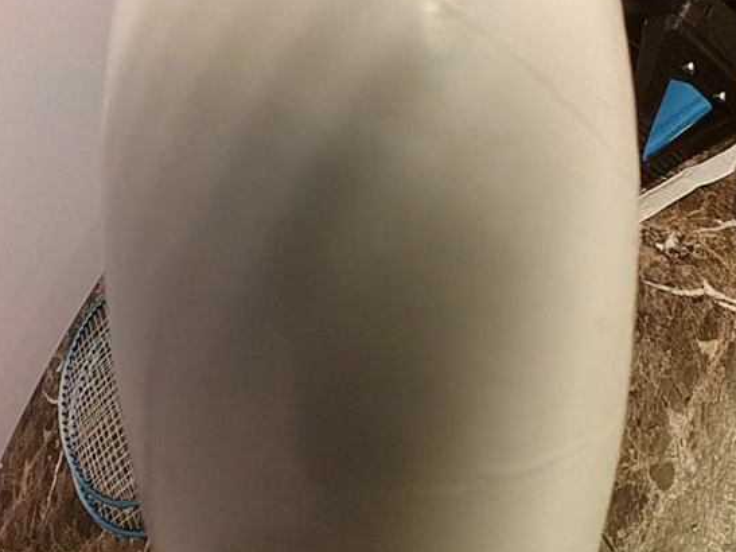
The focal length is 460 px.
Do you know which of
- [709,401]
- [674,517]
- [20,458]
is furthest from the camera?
[20,458]

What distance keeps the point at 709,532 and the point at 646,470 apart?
56 millimetres

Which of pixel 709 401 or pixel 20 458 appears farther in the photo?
pixel 20 458

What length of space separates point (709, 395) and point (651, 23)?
20.7cm

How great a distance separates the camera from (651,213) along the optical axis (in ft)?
0.94

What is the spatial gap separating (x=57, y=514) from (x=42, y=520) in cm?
3.1

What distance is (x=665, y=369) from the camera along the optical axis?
235 mm

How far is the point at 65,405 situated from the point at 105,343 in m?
0.08

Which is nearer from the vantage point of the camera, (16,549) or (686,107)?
(686,107)

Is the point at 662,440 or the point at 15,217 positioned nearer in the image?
the point at 662,440

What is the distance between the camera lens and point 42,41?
0.38 m

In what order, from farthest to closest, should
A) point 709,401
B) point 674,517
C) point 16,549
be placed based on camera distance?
1. point 16,549
2. point 709,401
3. point 674,517

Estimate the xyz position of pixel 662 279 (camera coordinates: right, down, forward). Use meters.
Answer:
(0.194, 0.001, 0.262)

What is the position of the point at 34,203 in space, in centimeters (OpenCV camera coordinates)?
(-38.3, -8.5, 43.0)

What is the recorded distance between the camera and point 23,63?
36.8 cm

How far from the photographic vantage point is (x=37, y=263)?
1.478ft

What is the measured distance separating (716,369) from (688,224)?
0.11 metres

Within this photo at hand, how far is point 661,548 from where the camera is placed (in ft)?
0.61

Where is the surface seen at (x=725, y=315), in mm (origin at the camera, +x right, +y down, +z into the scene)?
(228, 24, 233)

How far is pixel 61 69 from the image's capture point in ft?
1.34

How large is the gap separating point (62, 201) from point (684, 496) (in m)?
0.63

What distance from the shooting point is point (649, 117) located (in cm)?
16.2

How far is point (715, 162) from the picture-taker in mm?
283
